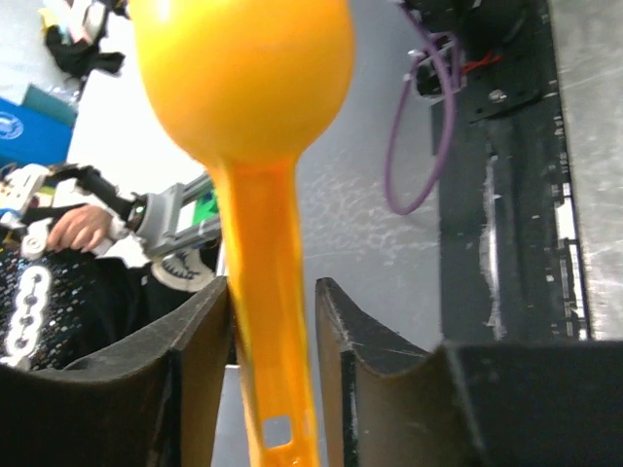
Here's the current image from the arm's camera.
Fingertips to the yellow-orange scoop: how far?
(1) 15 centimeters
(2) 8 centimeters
(2)
